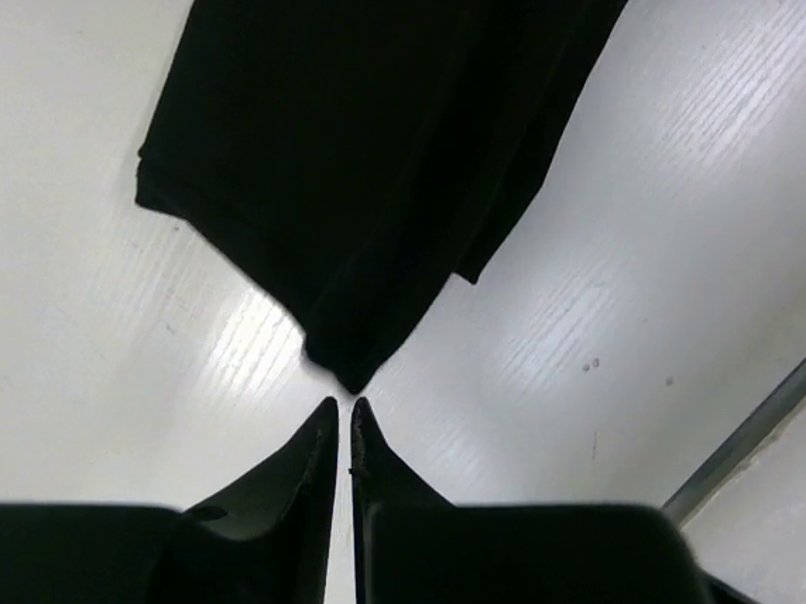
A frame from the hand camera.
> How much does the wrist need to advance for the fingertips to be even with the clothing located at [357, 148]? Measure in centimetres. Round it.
13
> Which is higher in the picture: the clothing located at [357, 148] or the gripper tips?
the clothing located at [357, 148]
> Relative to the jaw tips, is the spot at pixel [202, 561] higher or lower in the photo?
lower
